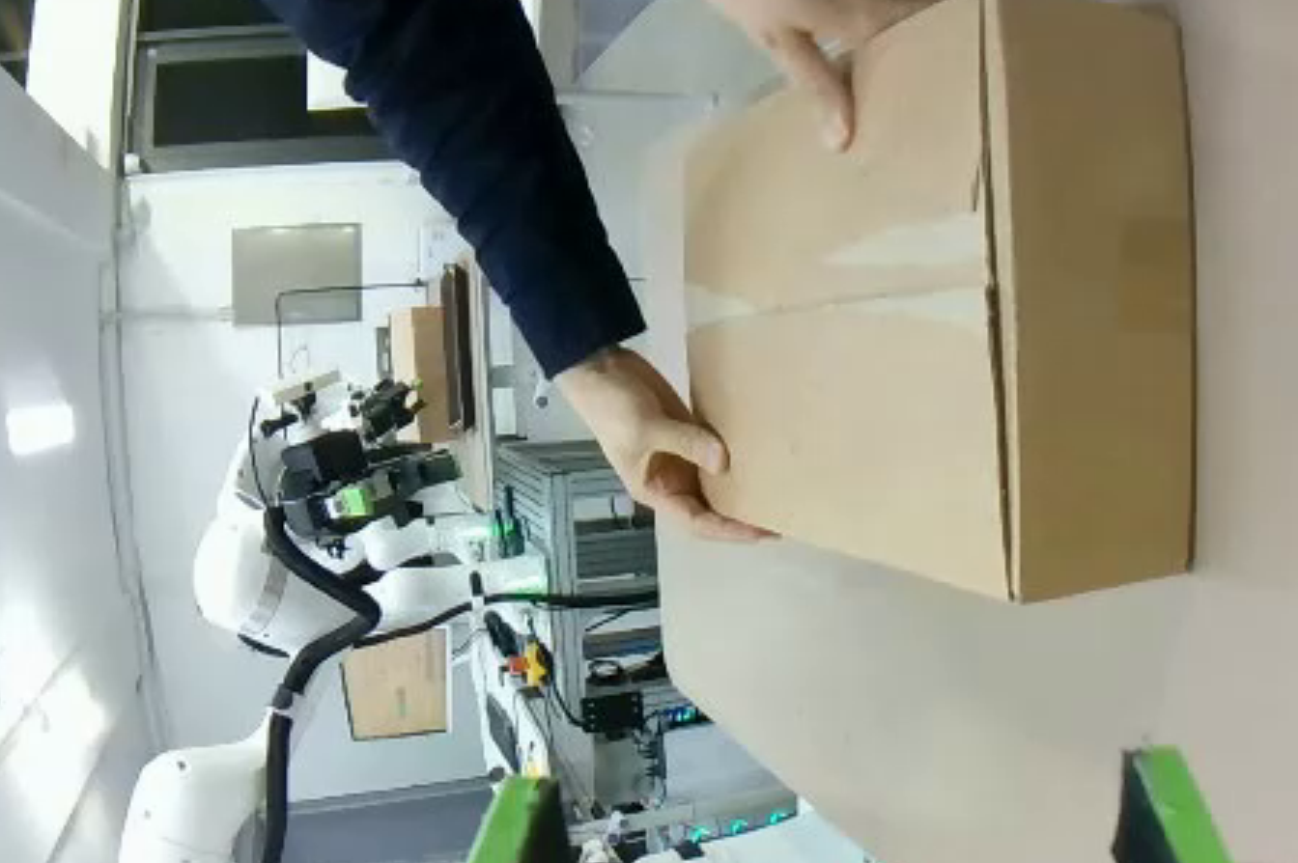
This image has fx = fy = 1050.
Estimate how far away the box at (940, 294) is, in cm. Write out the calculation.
Real span: about 23.5 cm
Opposite edges: (940, 4), (940, 580)
Span in pixels = 580 - 4 = 576 px
Depth = focal length * real span / span in pixels = 1050 * 23.5 / 576 = 42.8 cm
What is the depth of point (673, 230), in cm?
100.7
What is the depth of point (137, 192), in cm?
468.2
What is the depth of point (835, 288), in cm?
49.4
